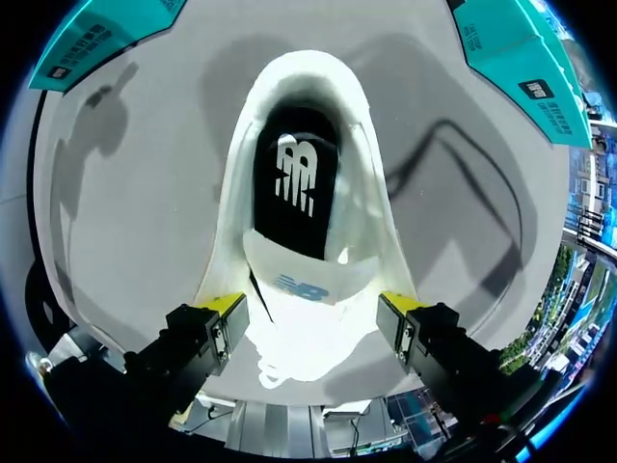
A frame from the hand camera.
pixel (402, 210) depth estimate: 19.8cm
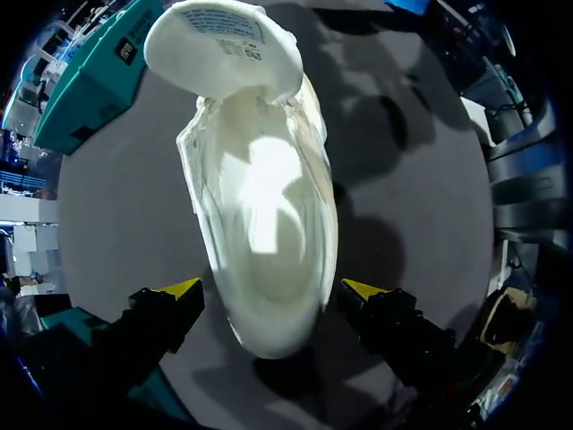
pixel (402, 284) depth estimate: 17.7cm
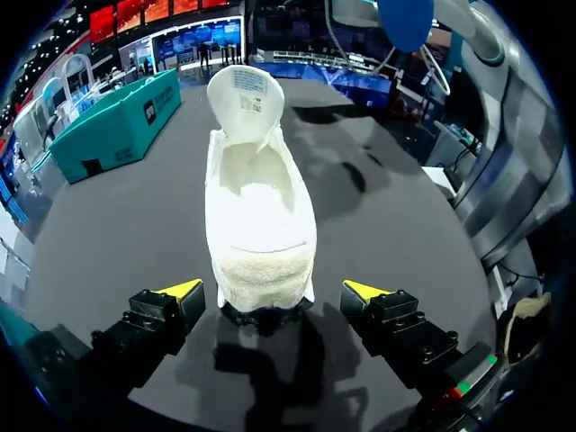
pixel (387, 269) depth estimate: 19.7cm
